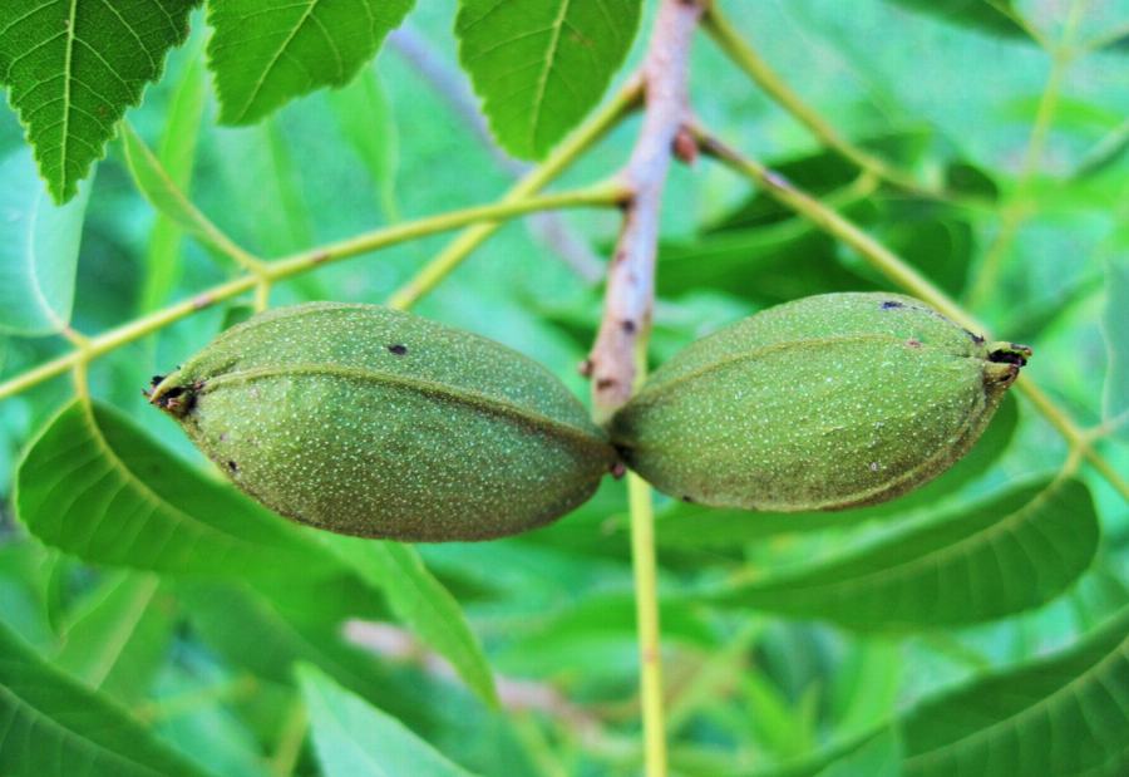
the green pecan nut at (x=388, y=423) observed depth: 0.168 meters
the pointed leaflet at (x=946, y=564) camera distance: 0.219 meters
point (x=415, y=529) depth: 0.172 meters
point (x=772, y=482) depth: 0.174 meters
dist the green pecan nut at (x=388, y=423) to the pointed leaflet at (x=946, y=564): 0.086 meters
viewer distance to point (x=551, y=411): 0.181 meters
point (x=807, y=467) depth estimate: 0.172 meters
